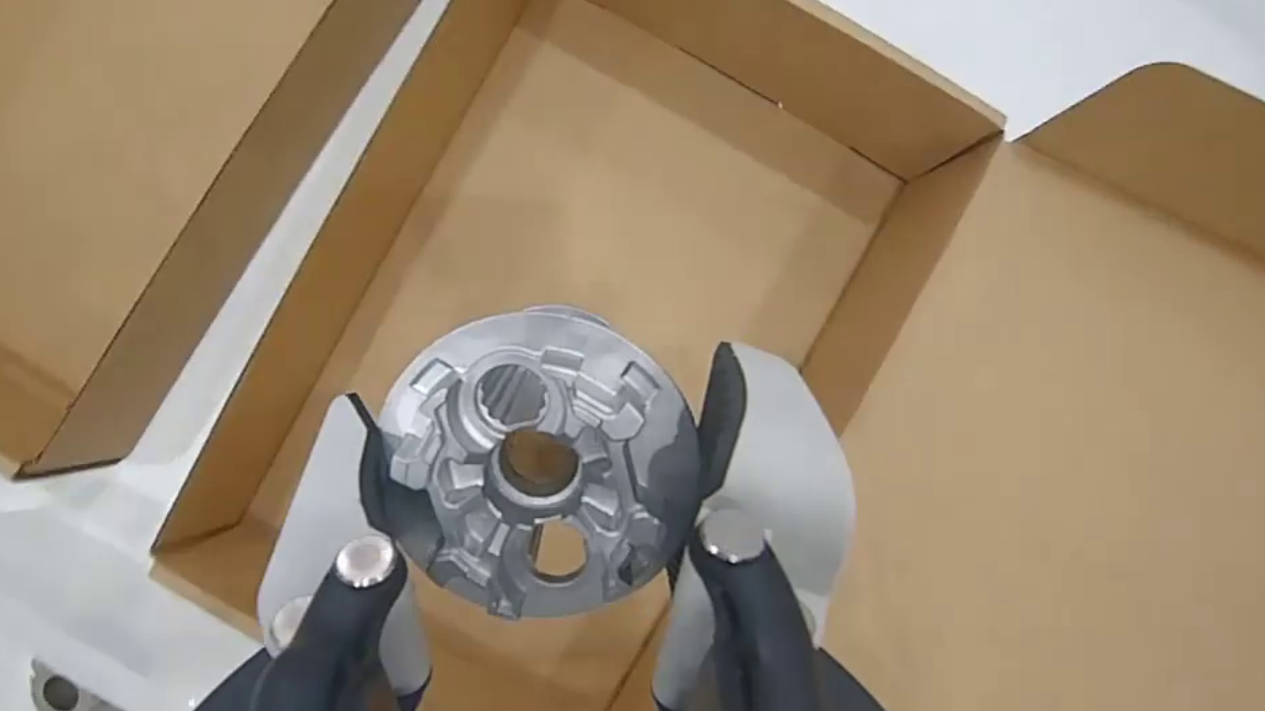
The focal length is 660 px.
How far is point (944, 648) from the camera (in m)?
0.230
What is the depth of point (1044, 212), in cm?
23.5
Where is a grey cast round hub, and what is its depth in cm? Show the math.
Location: (532, 521)
Endpoints: (446, 589), (632, 344)
Size in the image = √((632 − 446)² + (589 − 344)²) = 308 px
Actual size ≈ 5.3 cm
Distance from the camera = focal length × actual size / size in the image = 660 × 5.3 / 308 = 11.4 cm
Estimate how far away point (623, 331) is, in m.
0.310
